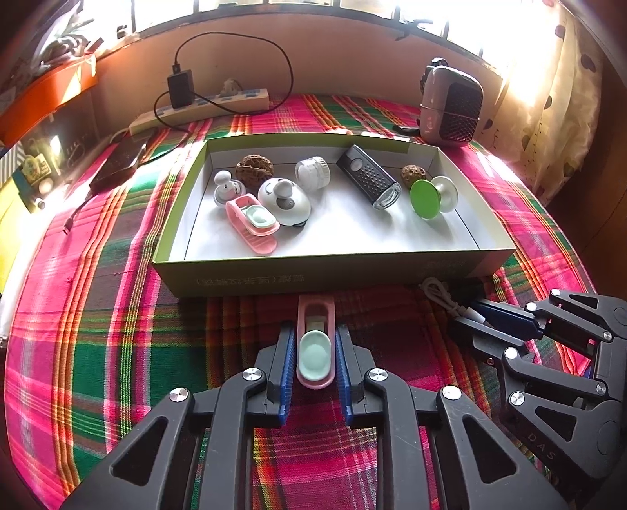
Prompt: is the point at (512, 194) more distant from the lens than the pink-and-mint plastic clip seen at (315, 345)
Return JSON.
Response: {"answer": true}

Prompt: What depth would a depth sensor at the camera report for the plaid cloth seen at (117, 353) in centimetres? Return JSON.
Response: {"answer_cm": 10.7}

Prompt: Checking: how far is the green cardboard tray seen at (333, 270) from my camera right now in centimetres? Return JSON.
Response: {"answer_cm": 12.5}

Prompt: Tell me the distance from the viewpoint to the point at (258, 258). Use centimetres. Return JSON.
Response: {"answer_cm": 11.1}

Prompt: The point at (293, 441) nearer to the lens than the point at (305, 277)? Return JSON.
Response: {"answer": true}

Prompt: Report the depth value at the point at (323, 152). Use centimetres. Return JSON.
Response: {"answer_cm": 21.6}

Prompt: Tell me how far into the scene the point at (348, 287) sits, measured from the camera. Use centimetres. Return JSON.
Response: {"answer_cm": 14.3}

